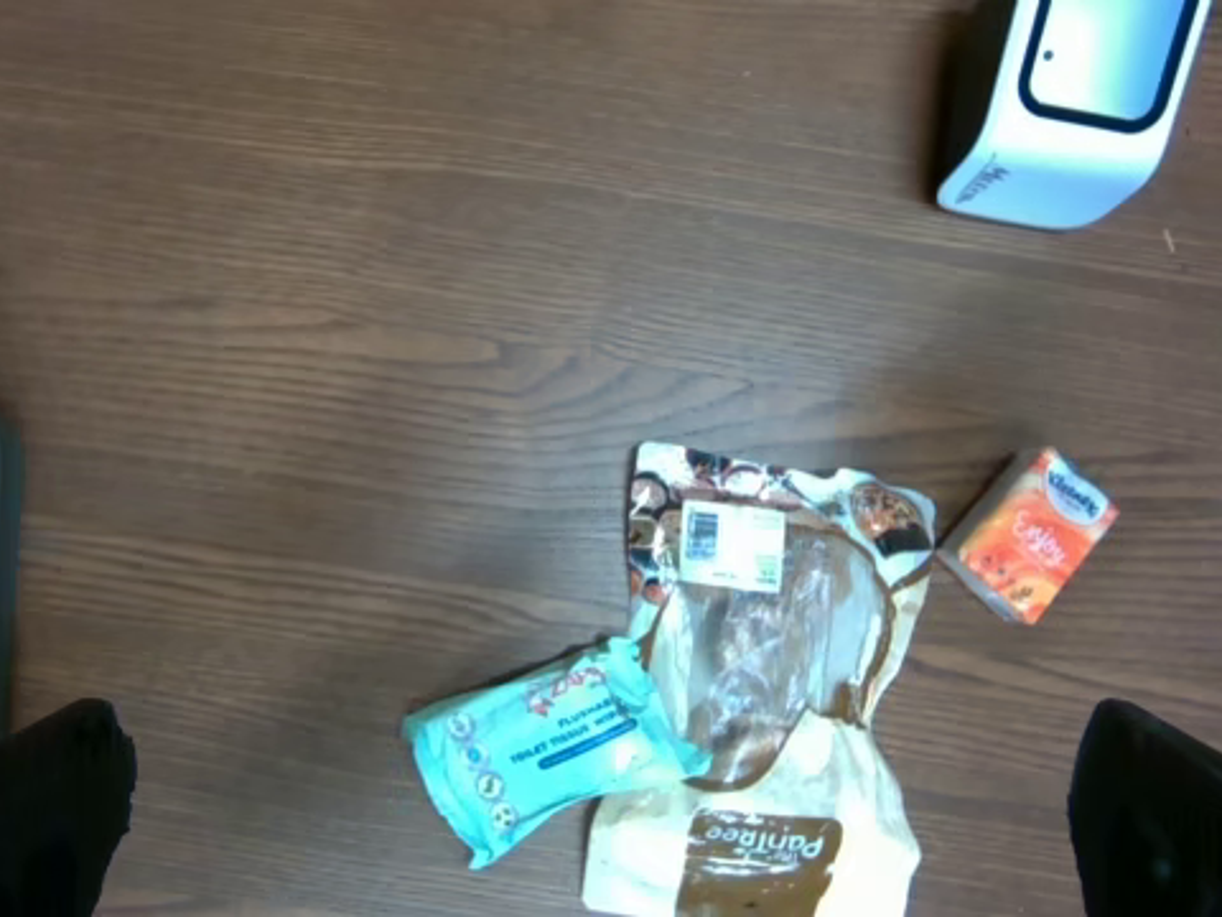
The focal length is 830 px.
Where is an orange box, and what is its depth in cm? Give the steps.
Location: (1017, 548)
Edges: (979, 594), (1081, 477)
Apparent size = sqrt((1081 - 979)^2 + (594 - 477)^2) = 155 px
Physical size: about 7.7 cm
Depth = focal length * physical size / apparent size = 830 * 7.7 / 155 = 41.2 cm
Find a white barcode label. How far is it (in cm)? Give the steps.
Location: (734, 536)
Edges: (682, 542), (784, 552)
Apparent size = sqrt((784 - 682)^2 + (552 - 542)^2) = 102 px
Physical size: about 4.9 cm
Depth = focal length * physical size / apparent size = 830 * 4.9 / 102 = 39.9 cm
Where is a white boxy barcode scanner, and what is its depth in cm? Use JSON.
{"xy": [1067, 77], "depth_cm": 38.1}
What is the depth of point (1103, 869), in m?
0.088
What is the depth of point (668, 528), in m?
0.416
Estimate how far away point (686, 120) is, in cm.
44.3
